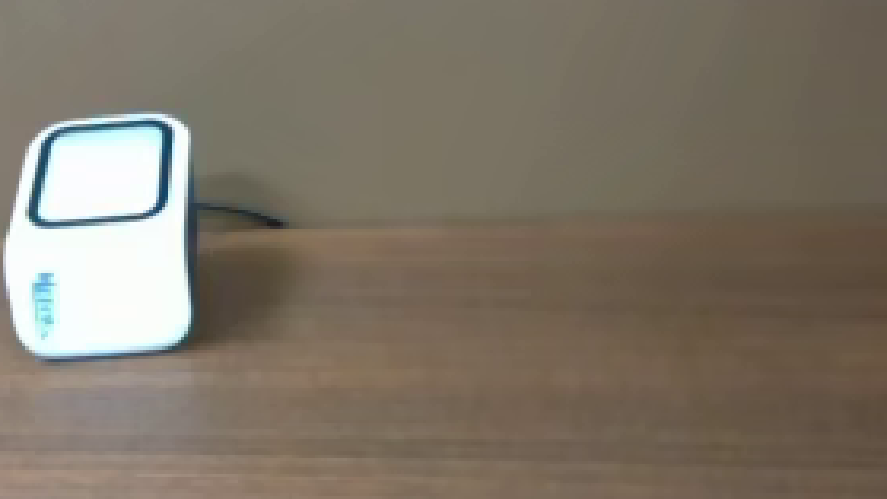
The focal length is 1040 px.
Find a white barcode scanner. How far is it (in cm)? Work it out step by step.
Position in the image: (103, 230)
Opposite edges: (7, 236), (195, 236)
Apparent size = 195 − 7 = 188 px
Actual size ≈ 9.4 cm
Depth = focal length × actual size / apparent size = 1040 × 9.4 / 188 = 52.0 cm
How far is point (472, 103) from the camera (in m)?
0.600
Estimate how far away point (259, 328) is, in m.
0.533
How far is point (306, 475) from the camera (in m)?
0.420
